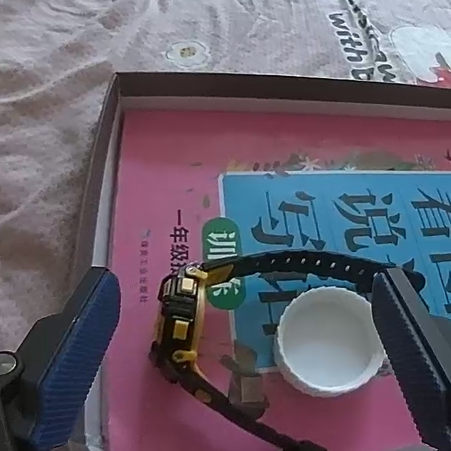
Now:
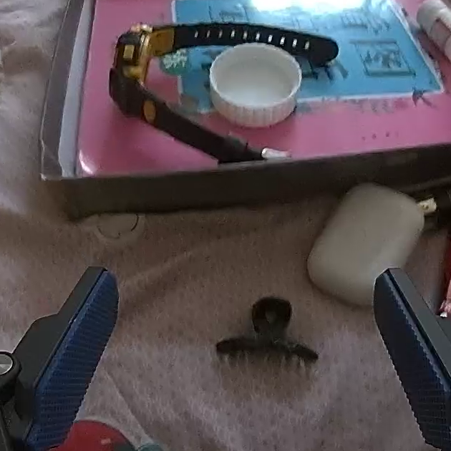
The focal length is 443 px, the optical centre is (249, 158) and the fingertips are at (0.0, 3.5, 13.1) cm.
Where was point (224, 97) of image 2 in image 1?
[291, 369]
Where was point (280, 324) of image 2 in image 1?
out of view
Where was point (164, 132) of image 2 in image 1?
[217, 412]
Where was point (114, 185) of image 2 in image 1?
out of view
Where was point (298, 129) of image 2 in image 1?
[373, 397]
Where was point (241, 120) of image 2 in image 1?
[310, 392]
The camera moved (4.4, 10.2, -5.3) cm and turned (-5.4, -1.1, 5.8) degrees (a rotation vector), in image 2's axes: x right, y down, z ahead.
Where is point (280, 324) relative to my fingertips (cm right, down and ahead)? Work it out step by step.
In image 1: out of view, so can't triangulate
Depth: about 17.6 cm
Right of the camera: about 1.3 cm
Down from the camera: about 6.9 cm
Offset = (right, down, depth) - fingertips = (1.3, 6.9, 17.6) - (0.0, 3.5, 13.1) = (1.3, 3.4, 4.5) cm
Between the fingers? no
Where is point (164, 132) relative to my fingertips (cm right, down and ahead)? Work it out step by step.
In image 1: (217, 412)
Lens distortion: too large to triangulate
Depth: about 22.1 cm
Right of the camera = (x - centre x) * depth / focal length = (164 - 249) * 22.1 / 443 = -4.2 cm
Down from the camera = (y - centre y) * depth / focal length = (132 - 158) * 22.1 / 443 = -1.3 cm
Offset = (right, down, depth) - fingertips = (-4.2, -1.3, 22.1) - (0.0, 3.5, 13.1) = (-4.2, -4.8, 9.0) cm
Between the fingers? no
